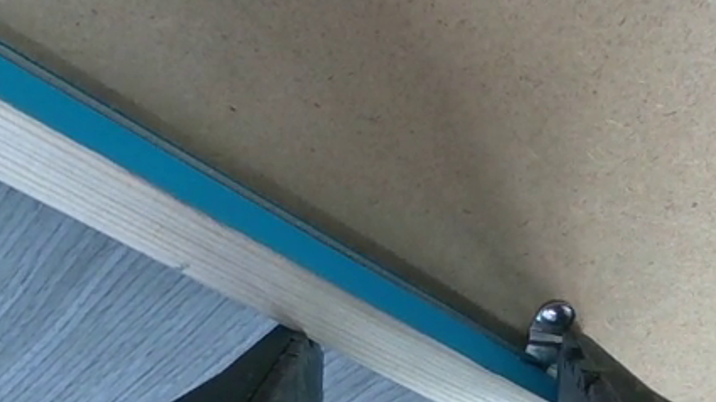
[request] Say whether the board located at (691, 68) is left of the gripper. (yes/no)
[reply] No
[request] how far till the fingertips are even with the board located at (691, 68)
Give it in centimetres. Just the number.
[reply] 0.9
